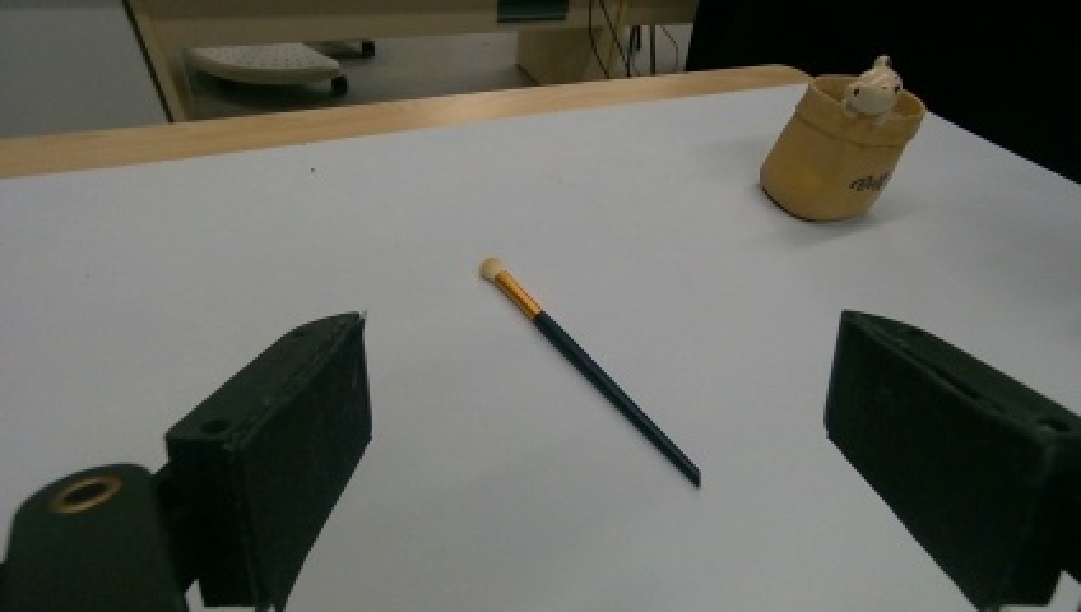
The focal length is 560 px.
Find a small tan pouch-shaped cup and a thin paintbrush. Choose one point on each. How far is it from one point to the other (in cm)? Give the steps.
Small tan pouch-shaped cup: pixel (832, 159), depth ≈ 35.3 cm
Thin paintbrush: pixel (493, 271), depth ≈ 30.0 cm
Gap in the image plane ≈ 22.6 cm
Depth gap = 35.3 - 30.0 = 5.3 cm
Straight-line distance = √(gap in the image plane² + depth gap²) = √(22.6² + 5.3²) = 23.2 cm
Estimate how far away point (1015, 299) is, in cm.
34.3
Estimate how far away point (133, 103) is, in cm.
116.5
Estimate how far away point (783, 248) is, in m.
0.355
